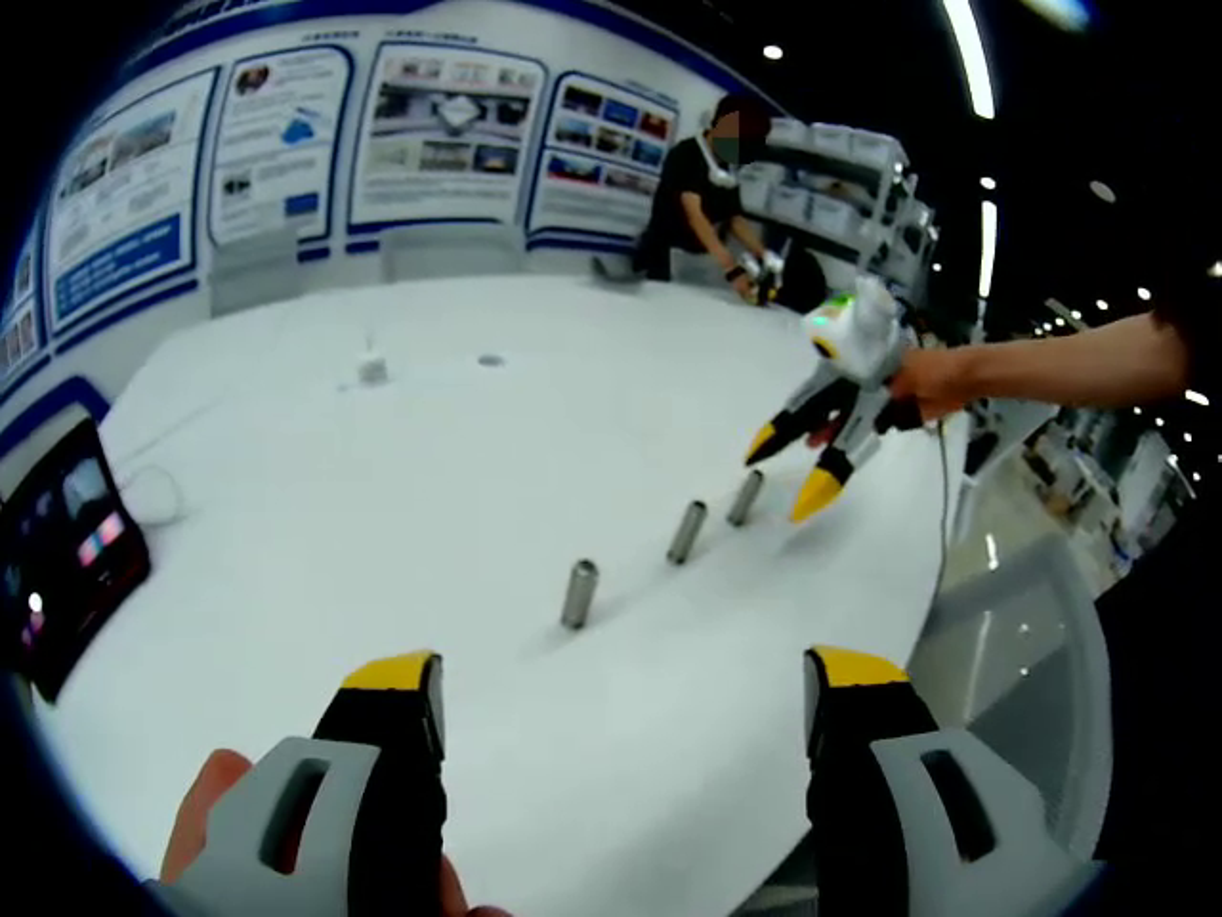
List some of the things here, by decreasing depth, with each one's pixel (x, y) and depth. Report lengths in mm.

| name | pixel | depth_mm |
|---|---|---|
| white storage bin | [791, 205] | 2077 |
| white storage bin | [829, 216] | 1914 |
| white poster board | [606, 148] | 1905 |
| silver metal cylinder | [751, 488] | 334 |
| silver metal cylinder | [694, 520] | 280 |
| silver metal cylinder | [583, 581] | 214 |

